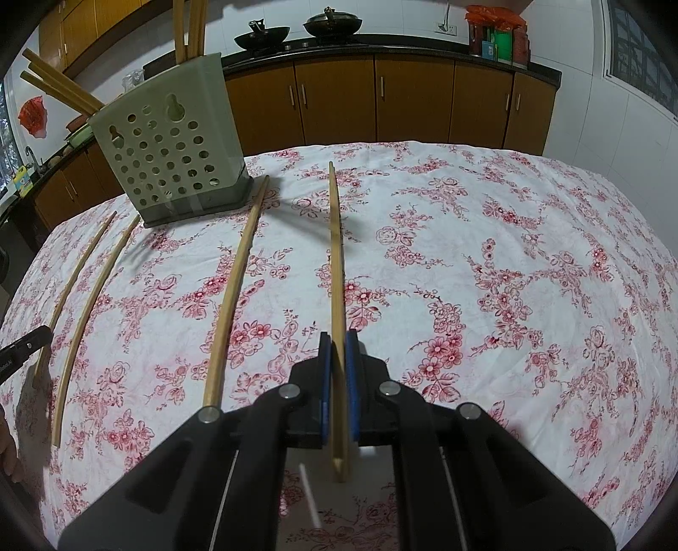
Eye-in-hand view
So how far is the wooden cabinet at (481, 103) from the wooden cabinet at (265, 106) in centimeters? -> 113.6 cm
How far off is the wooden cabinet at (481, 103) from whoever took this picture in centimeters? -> 101.4 cm
